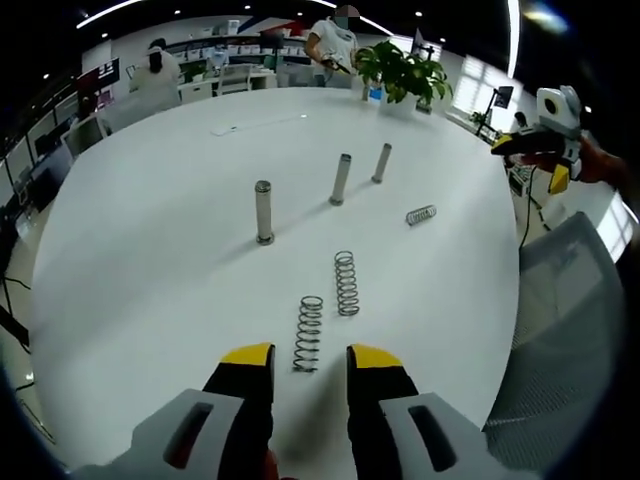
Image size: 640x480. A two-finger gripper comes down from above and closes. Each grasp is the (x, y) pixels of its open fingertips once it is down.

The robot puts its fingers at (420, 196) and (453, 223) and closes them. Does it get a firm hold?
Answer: No

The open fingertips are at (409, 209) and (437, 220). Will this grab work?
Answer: No

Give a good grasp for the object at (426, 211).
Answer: [[412, 204], [435, 226]]

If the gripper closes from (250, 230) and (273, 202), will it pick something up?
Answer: Yes

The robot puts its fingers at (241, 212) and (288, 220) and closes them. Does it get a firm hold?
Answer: Yes

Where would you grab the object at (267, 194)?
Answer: [[248, 231], [278, 203]]

